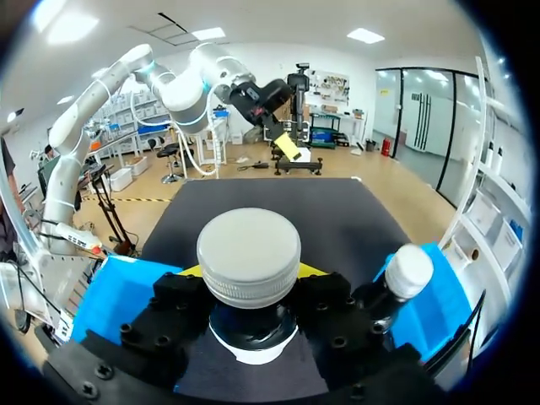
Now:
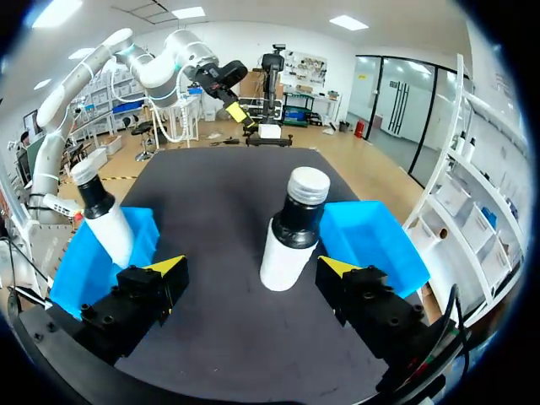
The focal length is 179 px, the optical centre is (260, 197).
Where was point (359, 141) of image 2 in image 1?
[386, 160]
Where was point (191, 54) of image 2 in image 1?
[222, 71]
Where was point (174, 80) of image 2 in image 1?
[203, 102]
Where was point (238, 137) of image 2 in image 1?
[267, 161]
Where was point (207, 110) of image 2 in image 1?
[234, 133]
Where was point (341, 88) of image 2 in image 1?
[365, 105]
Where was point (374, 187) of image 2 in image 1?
[405, 209]
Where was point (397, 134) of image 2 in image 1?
[423, 149]
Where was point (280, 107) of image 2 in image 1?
[307, 129]
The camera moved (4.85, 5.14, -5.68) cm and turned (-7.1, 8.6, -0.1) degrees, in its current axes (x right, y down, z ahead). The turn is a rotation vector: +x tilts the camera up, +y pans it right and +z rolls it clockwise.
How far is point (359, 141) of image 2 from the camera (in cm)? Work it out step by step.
In image 1: (386, 160)
Lens distortion: too large to triangulate
Depth by eye ~ 345.4 cm
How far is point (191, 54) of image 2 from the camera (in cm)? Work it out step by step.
In image 1: (222, 71)
Lens distortion: too large to triangulate
Depth by eye ~ 31.3 cm
